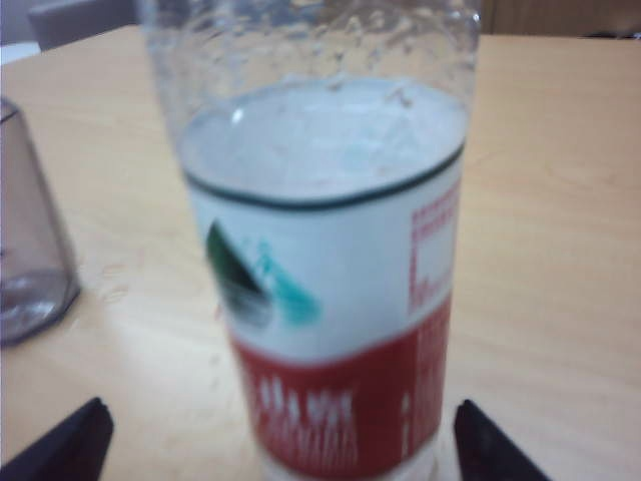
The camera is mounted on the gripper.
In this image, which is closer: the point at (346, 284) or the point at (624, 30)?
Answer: point at (346, 284)
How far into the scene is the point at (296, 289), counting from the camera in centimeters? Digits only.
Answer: 9.0
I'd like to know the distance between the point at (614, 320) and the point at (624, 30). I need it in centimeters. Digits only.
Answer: 124.1
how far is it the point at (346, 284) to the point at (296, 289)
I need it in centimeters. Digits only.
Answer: 1.0
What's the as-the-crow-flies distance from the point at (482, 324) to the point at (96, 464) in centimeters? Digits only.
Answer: 18.1
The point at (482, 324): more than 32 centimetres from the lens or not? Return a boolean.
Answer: false
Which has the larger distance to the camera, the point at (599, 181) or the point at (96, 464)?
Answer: point at (599, 181)
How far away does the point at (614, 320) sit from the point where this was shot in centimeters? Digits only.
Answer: 22.4
